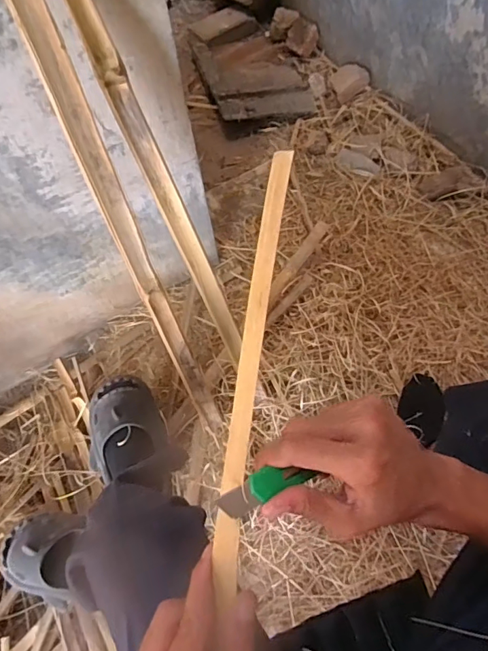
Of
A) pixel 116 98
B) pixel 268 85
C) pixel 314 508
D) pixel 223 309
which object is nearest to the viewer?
pixel 314 508

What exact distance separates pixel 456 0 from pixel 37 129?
3.063ft

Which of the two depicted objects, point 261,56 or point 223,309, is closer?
point 223,309

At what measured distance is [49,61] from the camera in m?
0.49

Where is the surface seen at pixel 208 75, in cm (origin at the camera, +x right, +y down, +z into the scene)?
(-10.6, -74.2, 138.8)

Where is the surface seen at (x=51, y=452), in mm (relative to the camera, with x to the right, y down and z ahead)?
(-398, 264, 967)

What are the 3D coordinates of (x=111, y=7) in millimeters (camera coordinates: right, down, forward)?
(-163, -393, 577)

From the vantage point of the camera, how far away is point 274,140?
4.299 feet

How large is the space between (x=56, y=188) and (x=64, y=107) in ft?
0.77

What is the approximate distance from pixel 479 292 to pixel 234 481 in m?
0.94

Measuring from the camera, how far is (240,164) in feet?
4.30

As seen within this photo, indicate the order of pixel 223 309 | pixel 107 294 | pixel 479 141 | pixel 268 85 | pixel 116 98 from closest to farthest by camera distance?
1. pixel 116 98
2. pixel 223 309
3. pixel 107 294
4. pixel 479 141
5. pixel 268 85

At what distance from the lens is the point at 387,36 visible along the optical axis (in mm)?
1228

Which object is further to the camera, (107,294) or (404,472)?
(107,294)

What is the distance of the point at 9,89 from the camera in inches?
23.18

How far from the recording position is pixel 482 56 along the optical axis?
1.02m

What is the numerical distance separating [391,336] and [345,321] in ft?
0.35

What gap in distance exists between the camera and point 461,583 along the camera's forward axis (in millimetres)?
511

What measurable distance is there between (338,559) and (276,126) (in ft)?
3.57

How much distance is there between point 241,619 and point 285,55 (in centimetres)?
152.5

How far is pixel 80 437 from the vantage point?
963 millimetres

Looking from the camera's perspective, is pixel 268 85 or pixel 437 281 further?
pixel 268 85

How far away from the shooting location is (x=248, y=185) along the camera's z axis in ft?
4.13
